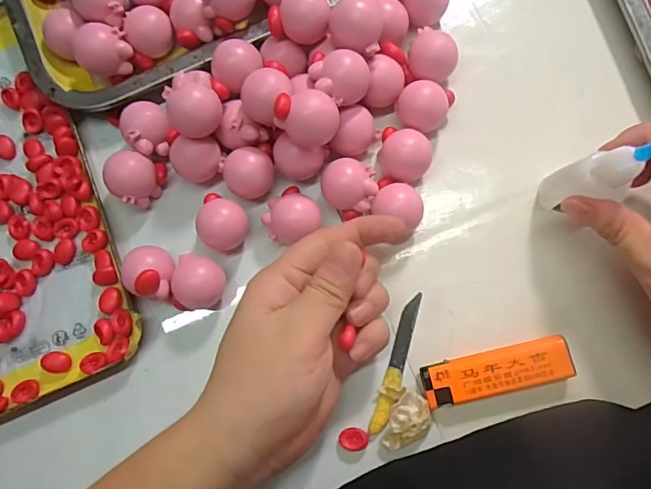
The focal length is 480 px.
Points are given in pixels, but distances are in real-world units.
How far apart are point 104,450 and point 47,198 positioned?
153 millimetres

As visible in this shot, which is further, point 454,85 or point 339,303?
point 454,85

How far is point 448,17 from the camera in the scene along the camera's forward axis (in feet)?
1.006

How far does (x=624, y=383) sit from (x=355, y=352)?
0.503ft

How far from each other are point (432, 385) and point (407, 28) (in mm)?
209

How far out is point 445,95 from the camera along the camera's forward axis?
0.910ft

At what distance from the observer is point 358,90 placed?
262mm

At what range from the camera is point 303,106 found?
245 mm

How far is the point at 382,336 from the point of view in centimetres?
24.7

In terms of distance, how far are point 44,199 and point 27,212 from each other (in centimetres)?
1.5

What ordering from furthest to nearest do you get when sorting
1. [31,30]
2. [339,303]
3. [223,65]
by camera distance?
[31,30] → [223,65] → [339,303]

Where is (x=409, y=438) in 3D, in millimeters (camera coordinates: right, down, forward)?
(45, 104, 256)

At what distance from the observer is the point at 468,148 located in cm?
29.1

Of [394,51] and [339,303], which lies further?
[394,51]

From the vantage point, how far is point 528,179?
0.285 metres

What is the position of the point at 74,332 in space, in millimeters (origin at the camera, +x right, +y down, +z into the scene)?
(-148, 52, 281)

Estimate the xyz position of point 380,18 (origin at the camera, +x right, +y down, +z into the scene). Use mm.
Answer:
(29, -121, 257)

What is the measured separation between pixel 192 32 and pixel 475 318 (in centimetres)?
23.9

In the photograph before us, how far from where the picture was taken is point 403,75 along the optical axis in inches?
11.18

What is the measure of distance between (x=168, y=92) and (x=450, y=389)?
0.718ft

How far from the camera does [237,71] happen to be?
266mm

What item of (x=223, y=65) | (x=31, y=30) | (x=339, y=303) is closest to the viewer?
(x=339, y=303)

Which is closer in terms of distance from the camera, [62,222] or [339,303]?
[339,303]
